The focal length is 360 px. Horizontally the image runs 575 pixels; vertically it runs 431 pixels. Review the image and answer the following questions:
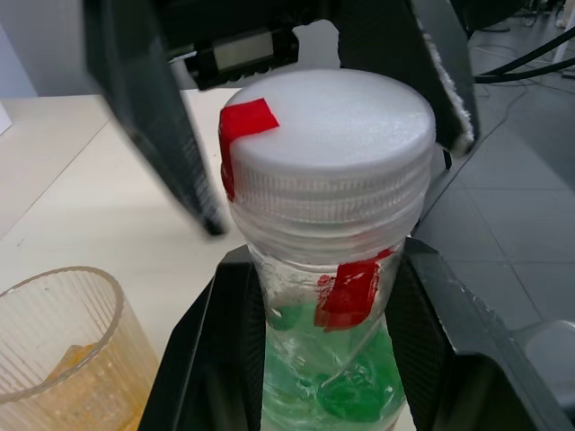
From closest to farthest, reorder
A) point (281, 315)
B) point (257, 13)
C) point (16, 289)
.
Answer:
point (281, 315), point (257, 13), point (16, 289)

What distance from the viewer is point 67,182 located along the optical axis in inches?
16.32

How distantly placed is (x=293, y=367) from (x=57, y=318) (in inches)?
6.23

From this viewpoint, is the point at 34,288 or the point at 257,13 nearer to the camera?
the point at 257,13

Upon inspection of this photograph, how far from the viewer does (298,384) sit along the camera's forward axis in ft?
0.293

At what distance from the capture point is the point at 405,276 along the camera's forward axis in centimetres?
6.7

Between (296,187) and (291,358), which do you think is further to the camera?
(291,358)

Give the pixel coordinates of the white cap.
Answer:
[332,126]

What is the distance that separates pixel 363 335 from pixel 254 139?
0.049 meters

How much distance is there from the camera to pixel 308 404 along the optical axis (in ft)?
0.299

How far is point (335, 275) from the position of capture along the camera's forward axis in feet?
0.211

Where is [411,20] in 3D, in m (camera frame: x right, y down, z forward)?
(0.024, -0.037, 0.068)

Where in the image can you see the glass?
[54, 341]

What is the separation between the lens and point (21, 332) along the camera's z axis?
17.2 centimetres

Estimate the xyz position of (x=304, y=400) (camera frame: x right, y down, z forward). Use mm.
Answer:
(5, 48, 91)

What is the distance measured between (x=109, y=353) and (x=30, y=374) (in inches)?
2.51

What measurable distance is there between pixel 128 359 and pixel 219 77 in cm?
13.4

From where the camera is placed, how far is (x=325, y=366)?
0.085 metres

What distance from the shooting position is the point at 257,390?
0.212 feet
